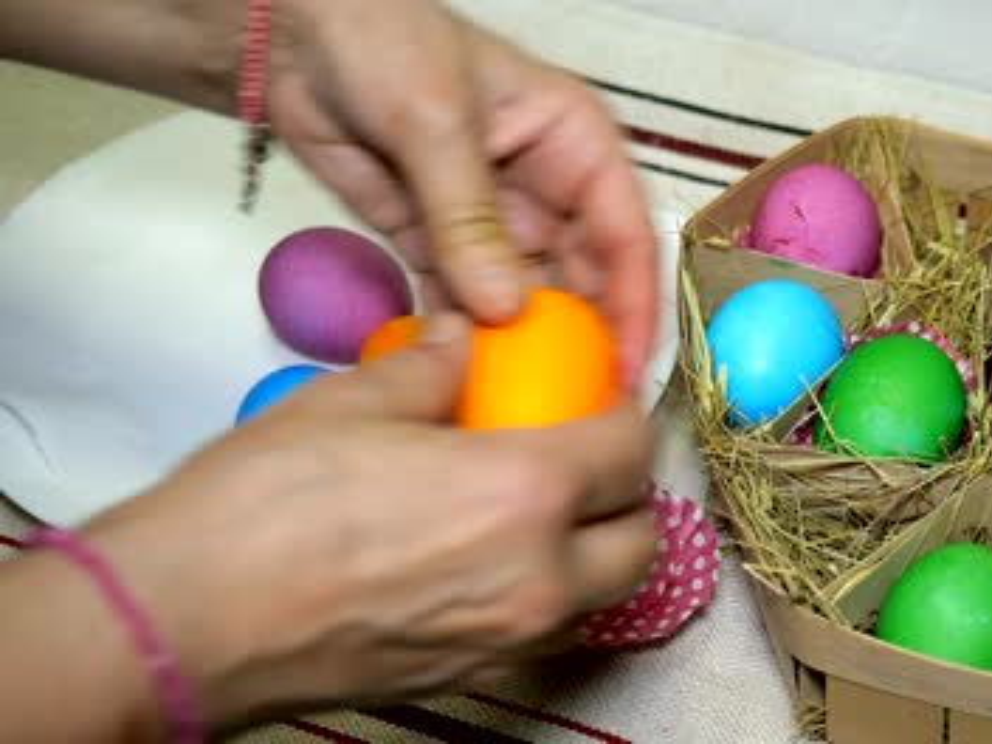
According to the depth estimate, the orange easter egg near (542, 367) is 671 millimetres from the camera.
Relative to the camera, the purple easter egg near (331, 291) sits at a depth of 832 millimetres.
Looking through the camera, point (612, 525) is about 629 millimetres away.
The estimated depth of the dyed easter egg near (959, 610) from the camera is 740 millimetres.
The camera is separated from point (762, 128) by 1008 millimetres.
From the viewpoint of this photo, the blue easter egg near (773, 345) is 803 millimetres away.
